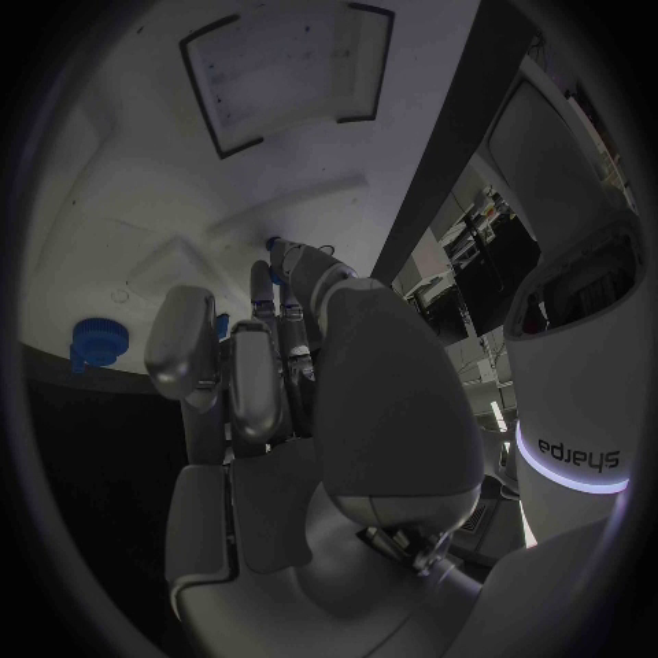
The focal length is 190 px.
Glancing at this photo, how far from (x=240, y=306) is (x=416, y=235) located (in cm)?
23.1

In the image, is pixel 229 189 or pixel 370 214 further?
pixel 370 214

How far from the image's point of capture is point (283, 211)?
0.341ft

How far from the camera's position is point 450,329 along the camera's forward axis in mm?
1368

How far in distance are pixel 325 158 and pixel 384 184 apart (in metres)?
0.058

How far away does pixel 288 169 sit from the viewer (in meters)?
0.087

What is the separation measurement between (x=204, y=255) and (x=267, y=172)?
0.207 ft

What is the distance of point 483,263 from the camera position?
768 millimetres

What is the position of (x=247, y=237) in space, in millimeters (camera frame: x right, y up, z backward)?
(-50, 47, -109)

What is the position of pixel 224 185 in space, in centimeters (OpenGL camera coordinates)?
(-5.3, 6.0, -7.8)

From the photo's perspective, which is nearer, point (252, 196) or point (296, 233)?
point (252, 196)

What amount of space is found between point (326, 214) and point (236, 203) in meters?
0.061

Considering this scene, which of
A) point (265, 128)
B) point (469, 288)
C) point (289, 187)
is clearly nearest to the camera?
point (265, 128)

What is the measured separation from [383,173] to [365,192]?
0.77 inches

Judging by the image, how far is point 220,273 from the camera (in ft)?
0.416

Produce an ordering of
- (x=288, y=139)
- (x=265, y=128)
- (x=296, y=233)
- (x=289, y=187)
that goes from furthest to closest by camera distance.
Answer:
(x=296, y=233) → (x=289, y=187) → (x=288, y=139) → (x=265, y=128)

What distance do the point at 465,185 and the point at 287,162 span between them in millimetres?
1006

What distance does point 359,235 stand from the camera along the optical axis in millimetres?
169

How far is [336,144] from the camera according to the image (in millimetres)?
84

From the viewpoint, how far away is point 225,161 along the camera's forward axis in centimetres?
6.8

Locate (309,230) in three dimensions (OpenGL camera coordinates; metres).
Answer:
(-0.011, 0.058, -0.129)

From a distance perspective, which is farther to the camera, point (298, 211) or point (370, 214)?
point (370, 214)

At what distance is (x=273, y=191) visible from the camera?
95mm
